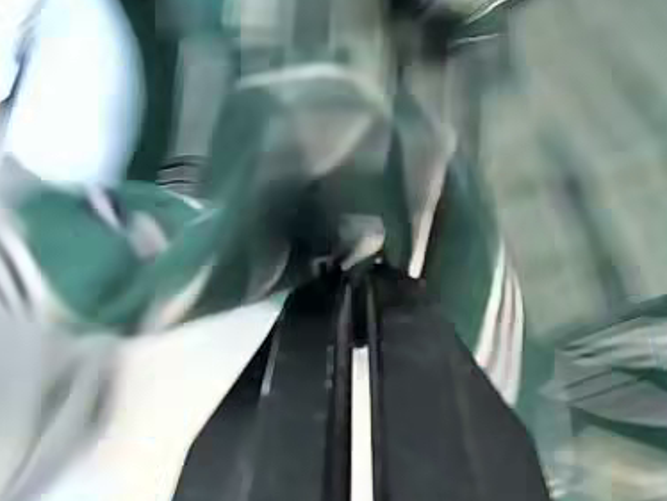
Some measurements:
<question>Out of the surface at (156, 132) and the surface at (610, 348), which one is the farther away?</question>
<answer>the surface at (610, 348)</answer>
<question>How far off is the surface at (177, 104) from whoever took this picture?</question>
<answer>about 0.152 m</answer>
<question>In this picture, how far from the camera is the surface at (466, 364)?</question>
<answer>about 0.068 m</answer>
